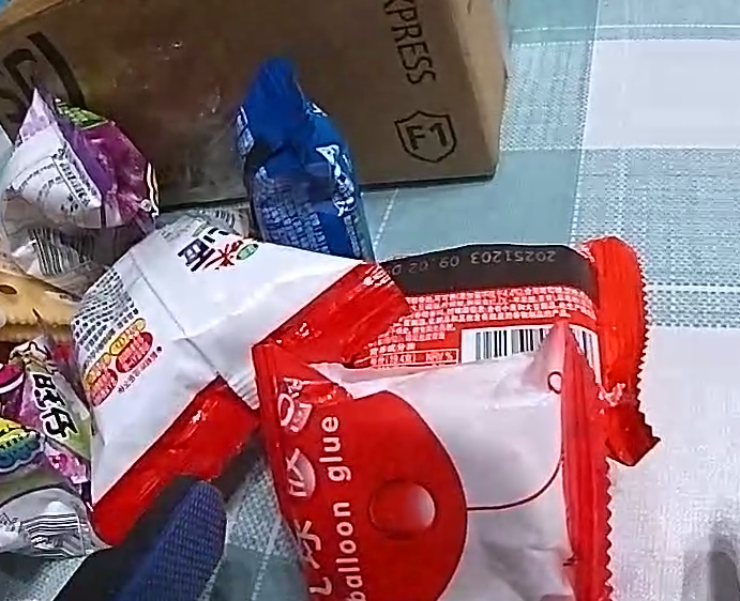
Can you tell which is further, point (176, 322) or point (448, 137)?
point (448, 137)

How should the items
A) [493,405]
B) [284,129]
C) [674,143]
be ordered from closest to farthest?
1. [493,405]
2. [284,129]
3. [674,143]

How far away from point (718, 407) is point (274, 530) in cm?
12.3

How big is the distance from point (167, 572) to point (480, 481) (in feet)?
0.199

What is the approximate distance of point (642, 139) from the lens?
0.223 metres

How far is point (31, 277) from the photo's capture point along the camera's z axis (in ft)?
0.731

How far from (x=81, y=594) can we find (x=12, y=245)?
178mm

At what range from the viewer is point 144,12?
20.2 cm

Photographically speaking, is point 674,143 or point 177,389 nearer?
point 177,389

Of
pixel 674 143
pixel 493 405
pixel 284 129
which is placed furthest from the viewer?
pixel 674 143

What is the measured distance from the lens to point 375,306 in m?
0.159

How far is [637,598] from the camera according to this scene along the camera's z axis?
0.129 m

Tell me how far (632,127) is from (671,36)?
2.99 inches

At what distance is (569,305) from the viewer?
152 mm

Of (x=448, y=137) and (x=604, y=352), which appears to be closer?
(x=604, y=352)

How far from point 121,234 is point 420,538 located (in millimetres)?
156

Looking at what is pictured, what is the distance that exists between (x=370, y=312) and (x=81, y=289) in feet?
0.428

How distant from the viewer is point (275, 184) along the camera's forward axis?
0.535 ft

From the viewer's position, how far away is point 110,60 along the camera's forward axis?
22.2cm

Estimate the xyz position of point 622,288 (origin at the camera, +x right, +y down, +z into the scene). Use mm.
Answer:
(66, -3, 164)

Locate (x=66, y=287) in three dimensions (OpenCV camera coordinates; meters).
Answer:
(-0.115, -0.005, 0.229)

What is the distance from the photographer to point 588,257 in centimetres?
17.2

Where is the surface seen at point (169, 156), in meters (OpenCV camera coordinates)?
(-0.084, -0.058, 0.259)
